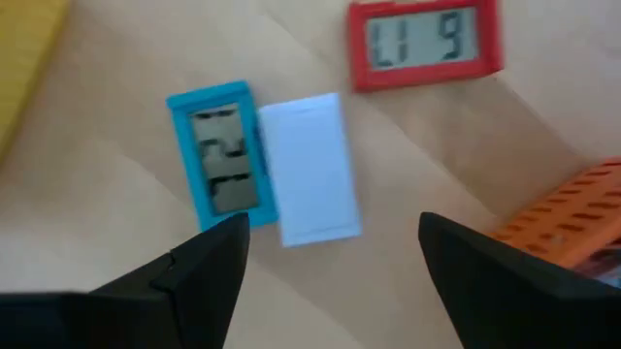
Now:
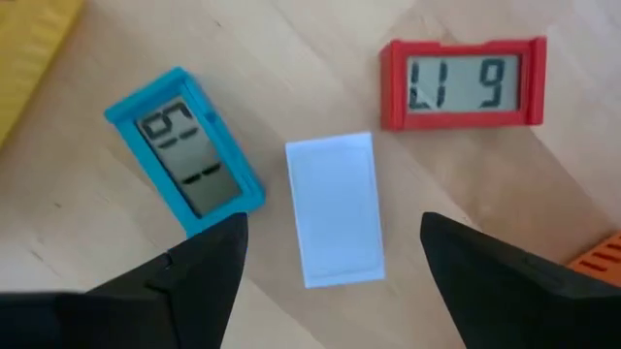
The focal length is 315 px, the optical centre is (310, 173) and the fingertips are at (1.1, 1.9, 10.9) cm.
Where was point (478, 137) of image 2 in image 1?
[446, 89]
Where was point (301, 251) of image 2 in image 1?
[280, 211]
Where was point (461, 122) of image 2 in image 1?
[425, 75]
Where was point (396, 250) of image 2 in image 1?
[375, 210]
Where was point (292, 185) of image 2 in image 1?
[269, 148]
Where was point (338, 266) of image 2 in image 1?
[315, 223]
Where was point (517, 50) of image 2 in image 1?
[471, 2]
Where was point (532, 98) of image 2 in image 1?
[492, 45]
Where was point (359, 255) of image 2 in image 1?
[335, 213]
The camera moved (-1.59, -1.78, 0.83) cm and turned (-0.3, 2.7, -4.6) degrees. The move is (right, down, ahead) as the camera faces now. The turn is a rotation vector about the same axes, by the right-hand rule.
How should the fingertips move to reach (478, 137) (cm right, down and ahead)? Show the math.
In image 1: (446, 89)
Lens distortion: small
Corrected for the turn = (446, 89) rotated by (0.3, -2.7, 4.6) degrees = (435, 99)
Disparity in x = 435 - 478 = -43 px
Pixels from centre = 435 - 310 = 125 px
Depth = (focal length · move right - pixels from centre · move ahead) / disparity = (315 · (-1.59) - 125 · 0.83) / (-43) = (-500.85 - 103.75) / (-43) = -604.6 / (-43) = 14.1 cm
Right of the camera = (x - centre x) · depth / focal length = (478 - 310) · 14.1 / 315 = 7.5 cm
Down from the camera = (y - centre y) · depth / focal length = (137 - 173) · 14.1 / 315 = -1.6 cm
Offset = (right, down, depth) - fingertips = (7.5, -1.6, 14.1) - (1.1, 1.9, 10.9) = (6.4, -3.5, 3.2) cm
Would closing now pinch that exact spot? no
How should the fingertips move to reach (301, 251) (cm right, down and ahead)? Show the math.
In image 1: (280, 211)
Lens distortion: small
Corrected for the turn = (280, 211) rotated by (0.3, -2.7, 4.6) degrees = (262, 206)
Disparity in y = 206 - 251 = -45 px
Pixels from centre = 206 - 173 = 33 px
Depth = (focal length · move down - pixels from centre · move ahead) / disparity = (315 · (-1.78) - 33 · 0.83) / (-45) = (-560.7 - 27.39) / (-45) = -588.09 / (-45) = 13.1 cm
Right of the camera = (x - centre x) · depth / focal length = (301 - 310) · 13.1 / 315 = -0.4 cm
Down from the camera = (y - centre y) · depth / focal length = (251 - 173) · 13.1 / 315 = 3.2 cm
Offset = (right, down, depth) - fingertips = (-0.4, 3.2, 13.1) - (1.1, 1.9, 10.9) = (-1.5, 1.3, 2.2) cm
Would closing now pinch that exact spot? no
